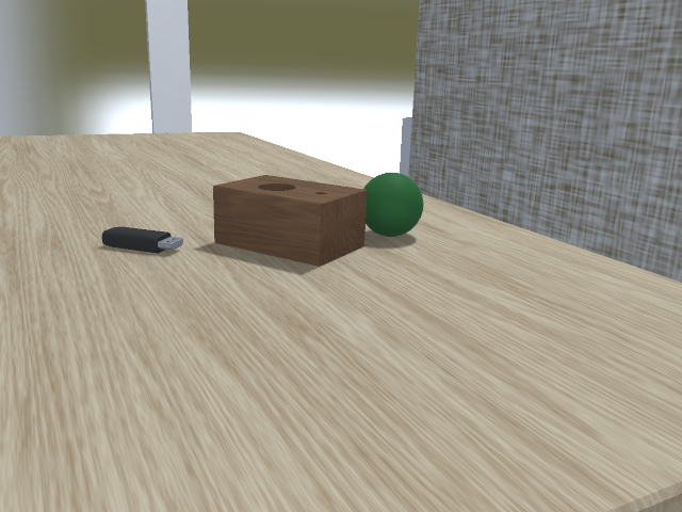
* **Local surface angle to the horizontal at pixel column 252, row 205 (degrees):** 90
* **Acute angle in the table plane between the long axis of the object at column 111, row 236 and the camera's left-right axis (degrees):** 18
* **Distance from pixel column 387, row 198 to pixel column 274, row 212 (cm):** 8
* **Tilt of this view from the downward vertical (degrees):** 73
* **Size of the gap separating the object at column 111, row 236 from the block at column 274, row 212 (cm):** 2
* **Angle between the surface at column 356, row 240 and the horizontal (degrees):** 90
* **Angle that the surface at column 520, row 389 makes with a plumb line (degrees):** 90
